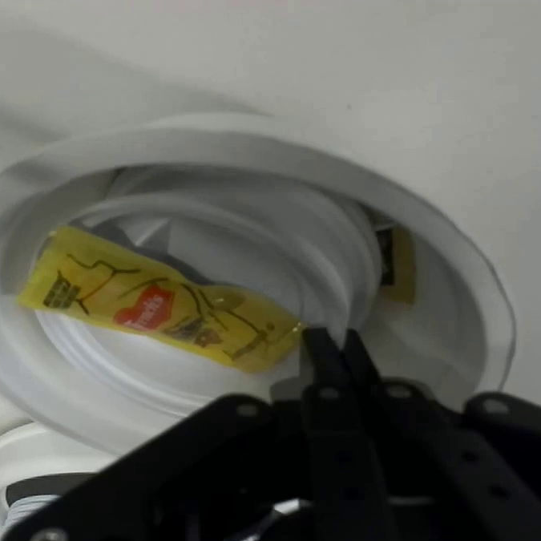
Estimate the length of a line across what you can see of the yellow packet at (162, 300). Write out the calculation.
True size ≈ 2.3 cm
Edges: (152, 338), (173, 267)
Size in the image = √((173 - 152)² + (338 - 267)²) = 74 px
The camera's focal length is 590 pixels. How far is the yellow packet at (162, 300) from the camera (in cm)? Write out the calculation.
Distance = focal length × true size / size in the image = 590 × 2.3 / 74 = 18.3 cm
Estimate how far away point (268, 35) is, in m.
0.144
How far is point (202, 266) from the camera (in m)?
0.175
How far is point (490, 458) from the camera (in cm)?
9.7
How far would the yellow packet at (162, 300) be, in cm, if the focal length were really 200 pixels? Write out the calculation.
Distance = focal length × true size / size in the image = 200 × 2.3 / 74 = 6.2 cm
